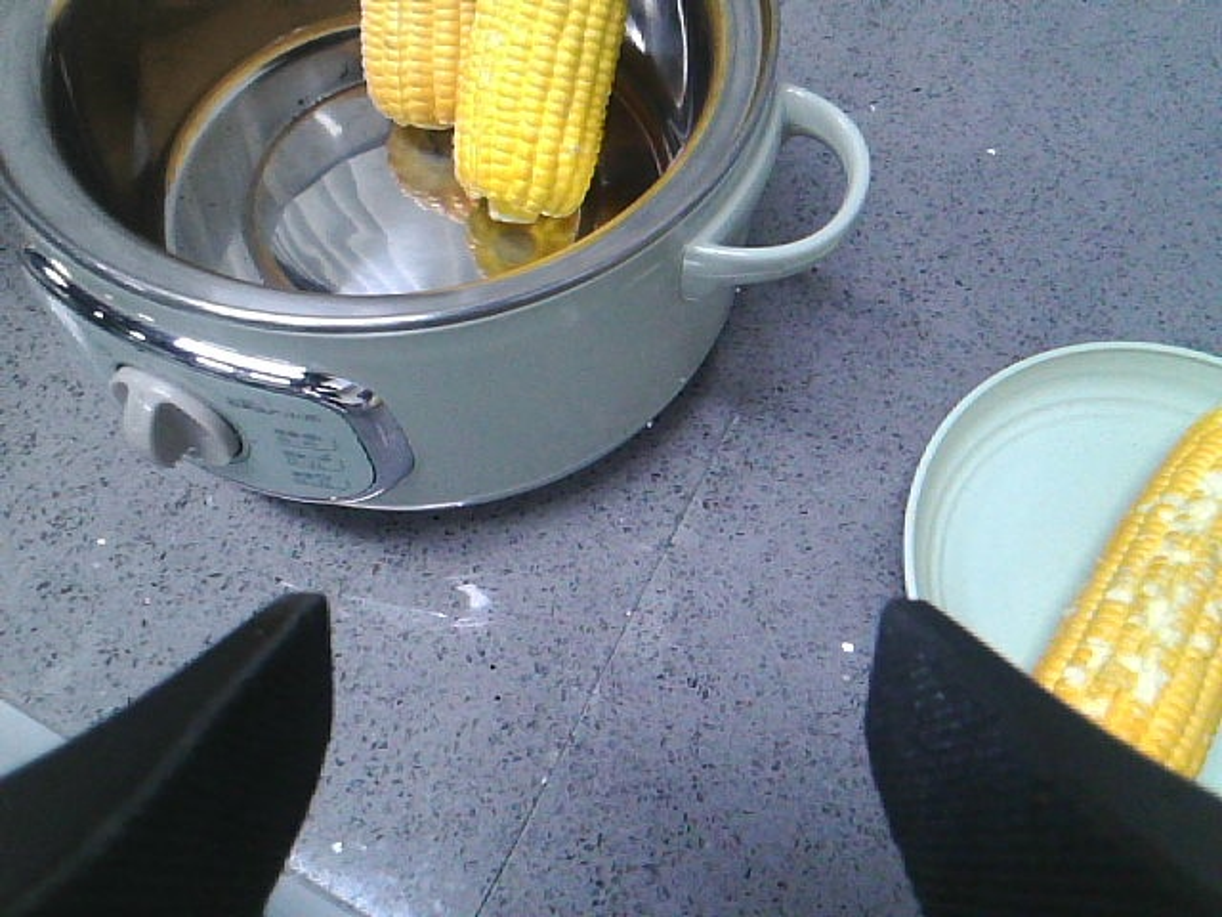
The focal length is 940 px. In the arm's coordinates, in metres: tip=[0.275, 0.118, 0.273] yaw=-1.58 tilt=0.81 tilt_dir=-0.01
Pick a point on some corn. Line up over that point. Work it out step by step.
Corn: at (541, 58)
Where the gripper would land: (599, 795)
Gap right in the picture ≈ -0.024 m
Gap up in the picture ≈ 0.213 m
Picture right, in the arm's axes = (cos(yaw), sin(yaw)) = (cos(-1.58), sin(-1.58)) = (-0.009, -1.000)
Picture up, in the arm's axes = (-sin(yaw), cos(yaw)) = (1.000, -0.009)
Move = gap right × picture right + gap up × picture up = -0.024 × (-0.009, -1.000) + 0.213 × (1.000, -0.009) = (0.213, 0.022) m
Goal = tip + move = (0.275, 0.118) + (0.213, 0.022) = (0.488, 0.140) m
Length of the move = √(0.213² + 0.022²) = 0.214 m
Lined up before the move (within 0.02 m)? 0.214 ≥ 0.02, so no
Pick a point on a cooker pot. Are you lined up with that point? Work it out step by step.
Cooker pot: at (298, 319)
Where the gripper would land: (599, 795)
Gap right in the picture ≈ -0.079 m
Gap up in the picture ≈ 0.101 m
Picture right, in the arm's axes = (cos(yaw), sin(yaw)) = (cos(-1.58), sin(-1.58)) = (-0.009, -1.000)
Picture up, in the arm's axes = (-sin(yaw), cos(yaw)) = (1.000, -0.009)
Move = gap right × picture right + gap up × picture up = -0.079 × (-0.009, -1.000) + 0.101 × (1.000, -0.009) = (0.102, 0.078) m
Goal = tip + move = (0.275, 0.118) + (0.102, 0.078) = (0.377, 0.196) m
Length of the move = √(0.102² + 0.078²) = 0.128 m
Lined up (within 0.02 m)? 0.128 ≥ 0.02, so no
